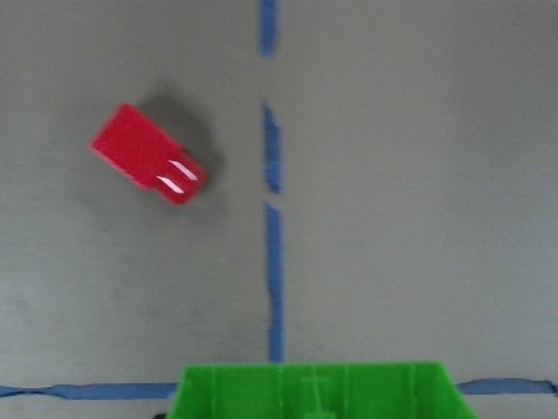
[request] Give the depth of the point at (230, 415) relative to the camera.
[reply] Its depth is about 13.8 centimeters.
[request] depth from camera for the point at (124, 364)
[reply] That's 35.3 centimeters.
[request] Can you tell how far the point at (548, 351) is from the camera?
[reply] About 37.0 centimeters from the camera.
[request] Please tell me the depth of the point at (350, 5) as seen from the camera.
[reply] I'd estimate 34.0 centimeters.
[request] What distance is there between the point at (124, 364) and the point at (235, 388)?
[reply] My estimate is 23.4 centimeters.
